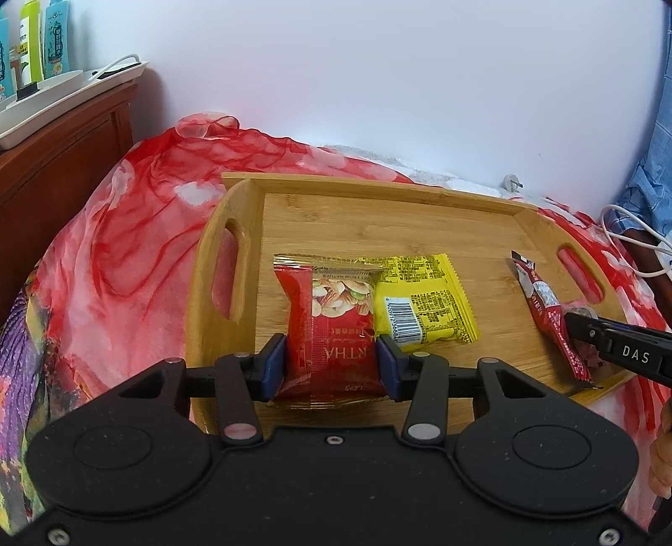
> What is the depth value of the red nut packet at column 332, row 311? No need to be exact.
14 cm
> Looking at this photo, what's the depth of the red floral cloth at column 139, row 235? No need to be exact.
24 cm
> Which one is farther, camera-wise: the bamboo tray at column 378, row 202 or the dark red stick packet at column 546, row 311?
The bamboo tray
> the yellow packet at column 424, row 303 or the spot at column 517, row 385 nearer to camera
The spot at column 517, row 385
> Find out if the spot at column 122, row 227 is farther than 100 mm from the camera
Yes
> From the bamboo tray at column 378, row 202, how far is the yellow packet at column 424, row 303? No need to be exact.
14 cm
